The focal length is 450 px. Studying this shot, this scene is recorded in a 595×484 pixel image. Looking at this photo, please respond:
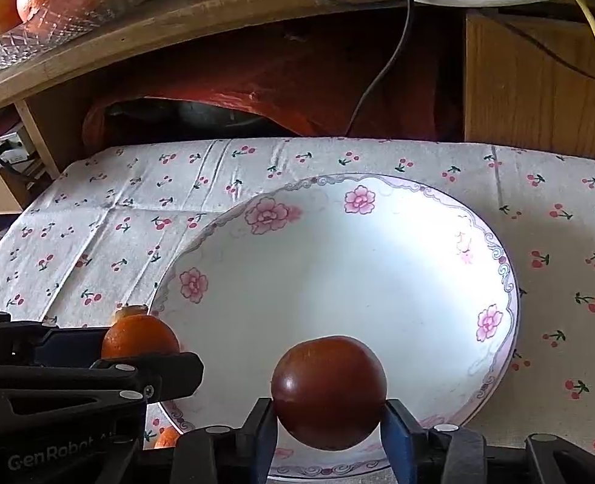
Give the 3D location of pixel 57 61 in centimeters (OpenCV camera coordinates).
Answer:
(-19.6, -15.3, 31.0)

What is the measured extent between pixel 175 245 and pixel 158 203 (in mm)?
60

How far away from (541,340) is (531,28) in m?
0.194

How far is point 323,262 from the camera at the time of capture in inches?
10.23

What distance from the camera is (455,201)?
0.233 metres

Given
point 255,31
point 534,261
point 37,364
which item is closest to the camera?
point 37,364

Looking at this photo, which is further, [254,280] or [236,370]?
[254,280]

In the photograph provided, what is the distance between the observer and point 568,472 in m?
0.066

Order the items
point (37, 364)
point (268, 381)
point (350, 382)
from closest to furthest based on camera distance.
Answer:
point (350, 382)
point (37, 364)
point (268, 381)

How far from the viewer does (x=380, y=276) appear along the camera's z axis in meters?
0.244

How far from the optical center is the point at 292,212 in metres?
0.277

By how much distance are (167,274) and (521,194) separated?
0.225 metres

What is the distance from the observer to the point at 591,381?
0.567 feet

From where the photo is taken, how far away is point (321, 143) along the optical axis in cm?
34.3

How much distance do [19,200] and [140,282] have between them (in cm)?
22.4

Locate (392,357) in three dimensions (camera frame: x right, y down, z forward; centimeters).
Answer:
(4.5, 5.5, 20.6)

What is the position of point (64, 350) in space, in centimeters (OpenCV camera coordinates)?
(-9.9, 4.3, 16.9)

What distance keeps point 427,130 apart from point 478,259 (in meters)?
0.229

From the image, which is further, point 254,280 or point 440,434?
point 254,280

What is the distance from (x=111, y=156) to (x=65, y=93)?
0.300ft

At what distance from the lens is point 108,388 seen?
0.417 feet

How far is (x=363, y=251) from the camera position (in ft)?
0.848

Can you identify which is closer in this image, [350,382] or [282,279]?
[350,382]
